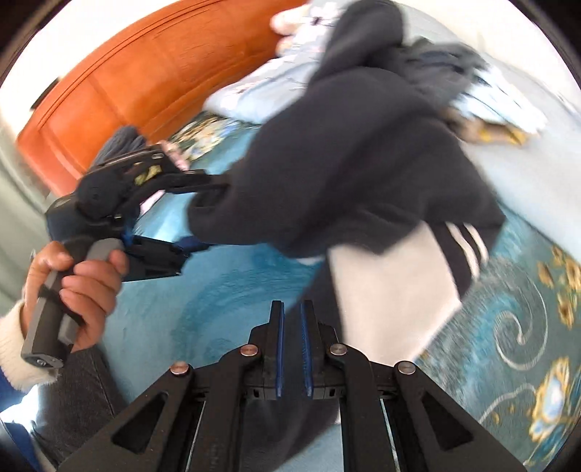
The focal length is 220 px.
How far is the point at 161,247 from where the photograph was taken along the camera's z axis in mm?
195

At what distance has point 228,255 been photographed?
293 millimetres

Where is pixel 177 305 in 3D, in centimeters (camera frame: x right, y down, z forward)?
(-16.0, 7.9, 28.0)

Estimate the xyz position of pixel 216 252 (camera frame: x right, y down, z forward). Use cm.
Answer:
(-10.4, 0.5, 30.5)

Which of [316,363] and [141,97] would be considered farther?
[141,97]

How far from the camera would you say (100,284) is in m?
0.126

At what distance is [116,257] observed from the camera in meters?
0.138

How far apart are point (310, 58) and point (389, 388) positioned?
2.453 ft

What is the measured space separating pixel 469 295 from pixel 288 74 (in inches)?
24.70

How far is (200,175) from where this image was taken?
0.162 meters

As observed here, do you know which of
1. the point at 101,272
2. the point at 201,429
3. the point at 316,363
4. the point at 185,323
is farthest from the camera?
the point at 185,323

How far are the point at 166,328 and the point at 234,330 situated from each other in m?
0.119

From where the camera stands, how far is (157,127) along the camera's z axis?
713mm

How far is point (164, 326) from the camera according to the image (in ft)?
0.875

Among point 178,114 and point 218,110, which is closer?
point 218,110

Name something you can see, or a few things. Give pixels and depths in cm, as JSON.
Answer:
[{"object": "orange wooden headboard", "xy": [145, 84], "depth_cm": 56.3}]

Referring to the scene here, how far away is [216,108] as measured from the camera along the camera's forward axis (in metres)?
0.561

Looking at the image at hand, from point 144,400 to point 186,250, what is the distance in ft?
0.592
